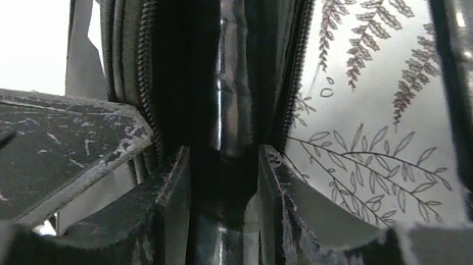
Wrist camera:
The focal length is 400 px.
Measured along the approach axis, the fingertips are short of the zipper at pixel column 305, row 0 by 35 mm.
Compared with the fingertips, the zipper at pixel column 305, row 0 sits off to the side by 29 mm to the right.
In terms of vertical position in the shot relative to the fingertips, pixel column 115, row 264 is further down.
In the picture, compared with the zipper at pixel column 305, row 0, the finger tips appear lower.
